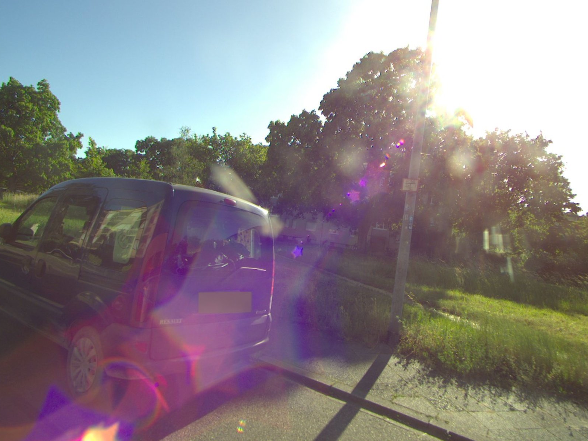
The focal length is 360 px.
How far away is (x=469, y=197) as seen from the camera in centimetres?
2492

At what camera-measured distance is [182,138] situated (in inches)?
2471

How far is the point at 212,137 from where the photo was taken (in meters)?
42.8

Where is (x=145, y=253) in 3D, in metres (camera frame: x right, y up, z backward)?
(-1.06, -0.23, -2.67)

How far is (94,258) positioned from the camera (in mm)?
3035

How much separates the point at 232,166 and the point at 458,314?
38.7 meters

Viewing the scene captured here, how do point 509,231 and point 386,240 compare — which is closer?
point 509,231

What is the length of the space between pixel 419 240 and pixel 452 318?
111ft

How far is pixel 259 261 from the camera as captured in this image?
3548 mm

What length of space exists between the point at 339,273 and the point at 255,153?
32.2 metres

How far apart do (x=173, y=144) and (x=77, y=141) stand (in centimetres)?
3071

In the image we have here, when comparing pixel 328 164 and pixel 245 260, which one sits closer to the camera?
pixel 245 260

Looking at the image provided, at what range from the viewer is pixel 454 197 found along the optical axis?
27749mm

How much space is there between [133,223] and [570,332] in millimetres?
7992

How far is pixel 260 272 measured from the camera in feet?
11.4

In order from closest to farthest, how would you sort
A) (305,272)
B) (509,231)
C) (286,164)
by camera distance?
(305,272)
(286,164)
(509,231)

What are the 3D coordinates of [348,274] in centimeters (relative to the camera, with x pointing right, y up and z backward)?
(198, -189, -1300)

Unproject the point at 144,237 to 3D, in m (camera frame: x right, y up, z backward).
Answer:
(-1.09, -0.12, -2.73)

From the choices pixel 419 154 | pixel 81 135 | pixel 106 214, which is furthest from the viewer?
pixel 81 135

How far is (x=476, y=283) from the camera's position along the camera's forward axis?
12657 millimetres

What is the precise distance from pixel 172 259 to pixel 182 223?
270 millimetres

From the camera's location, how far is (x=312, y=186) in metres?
25.6

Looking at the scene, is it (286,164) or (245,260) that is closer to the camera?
(245,260)
